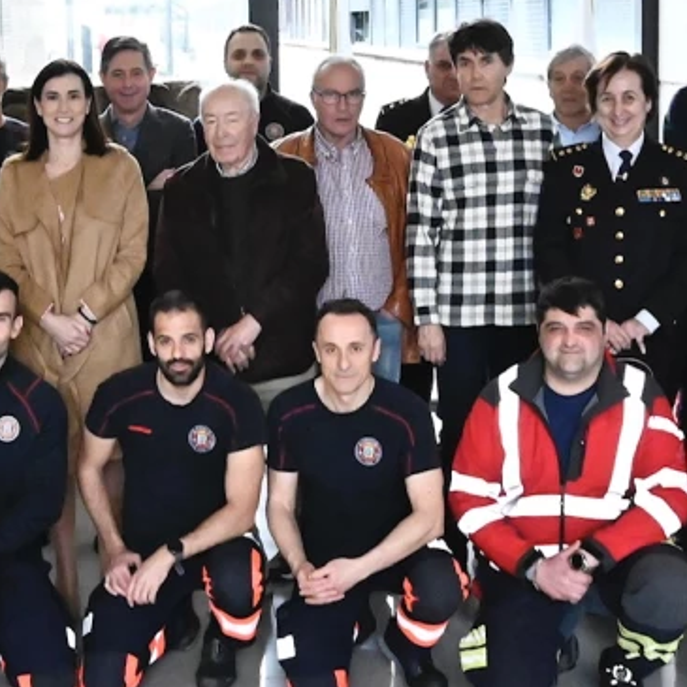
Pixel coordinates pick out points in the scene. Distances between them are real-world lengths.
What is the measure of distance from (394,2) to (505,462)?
4985mm

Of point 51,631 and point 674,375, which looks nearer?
point 51,631

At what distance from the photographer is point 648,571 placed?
3.72m

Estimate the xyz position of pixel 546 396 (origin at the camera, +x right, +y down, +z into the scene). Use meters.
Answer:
(0.50, 0.13, 3.89)

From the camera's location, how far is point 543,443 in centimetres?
388

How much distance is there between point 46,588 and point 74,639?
0.15 meters

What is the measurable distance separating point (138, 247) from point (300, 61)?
147 inches

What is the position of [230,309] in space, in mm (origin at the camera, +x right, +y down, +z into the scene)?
(-315, -95, 4399)

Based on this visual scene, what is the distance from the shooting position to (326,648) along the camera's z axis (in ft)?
12.6

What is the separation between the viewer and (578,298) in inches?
150

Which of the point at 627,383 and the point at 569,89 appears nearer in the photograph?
the point at 627,383

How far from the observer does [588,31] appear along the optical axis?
27.5 ft

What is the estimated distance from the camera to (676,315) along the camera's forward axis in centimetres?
441

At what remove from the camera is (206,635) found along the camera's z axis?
157 inches

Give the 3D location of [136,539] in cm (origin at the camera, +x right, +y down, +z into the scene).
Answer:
(-54, 51, 412)

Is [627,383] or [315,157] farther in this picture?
[315,157]

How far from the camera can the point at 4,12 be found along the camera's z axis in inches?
303

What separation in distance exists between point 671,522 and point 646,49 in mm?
4789

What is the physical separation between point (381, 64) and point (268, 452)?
14.7 ft

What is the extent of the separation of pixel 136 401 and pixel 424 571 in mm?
848

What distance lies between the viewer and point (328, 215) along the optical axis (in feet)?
15.2
